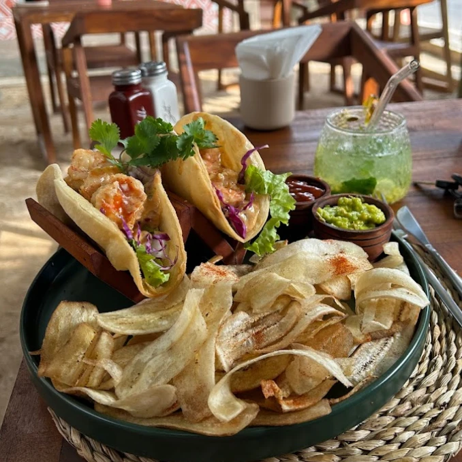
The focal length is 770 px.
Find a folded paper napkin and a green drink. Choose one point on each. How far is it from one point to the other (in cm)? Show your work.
Folded paper napkin: pixel (275, 52), depth ≈ 90.9 cm
Green drink: pixel (364, 155), depth ≈ 75.0 cm
Offset in the image plane ≈ 15.8 cm
Depth offset = 90.9 - 75.0 = 15.9 cm
Distance = sqrt(offset in the image plane^2 + depth offset^2) = sqrt(15.8^2 + 15.9^2) = 22.4 cm
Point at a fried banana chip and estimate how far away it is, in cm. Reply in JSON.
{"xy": [189, 426], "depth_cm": 48.8}
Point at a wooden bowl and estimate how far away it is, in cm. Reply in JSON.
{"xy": [353, 235], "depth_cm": 63.3}
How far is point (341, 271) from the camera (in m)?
0.574
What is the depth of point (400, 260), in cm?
62.2
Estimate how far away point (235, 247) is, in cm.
64.0
